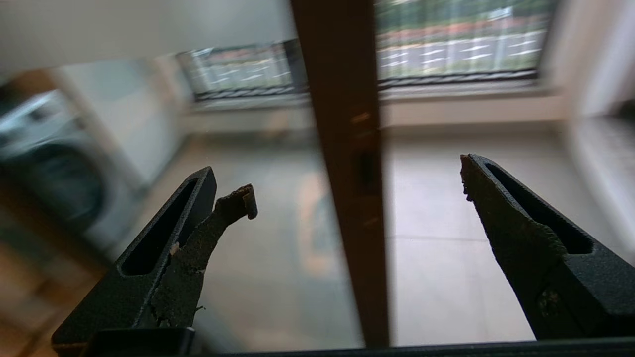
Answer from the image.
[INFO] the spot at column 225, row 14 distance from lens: 1.14 m
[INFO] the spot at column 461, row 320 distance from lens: 1.30 m
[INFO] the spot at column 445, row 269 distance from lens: 1.47 m
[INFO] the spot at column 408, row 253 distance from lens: 1.55 m
